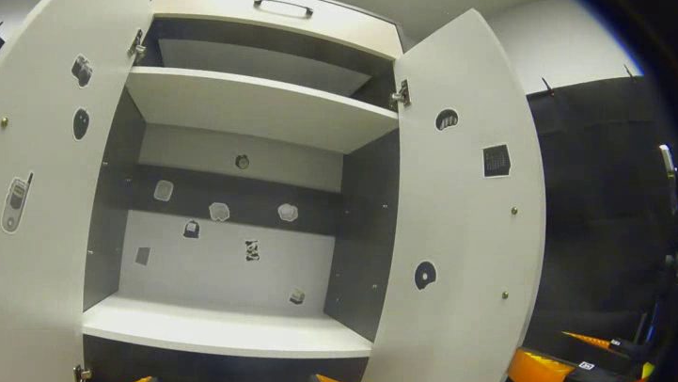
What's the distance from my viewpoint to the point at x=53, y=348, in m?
0.17 meters or so.
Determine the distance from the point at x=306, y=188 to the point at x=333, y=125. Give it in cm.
Best guess: 20 centimeters.
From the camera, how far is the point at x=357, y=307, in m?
That's 0.55 meters.
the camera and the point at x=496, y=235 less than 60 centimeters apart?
yes
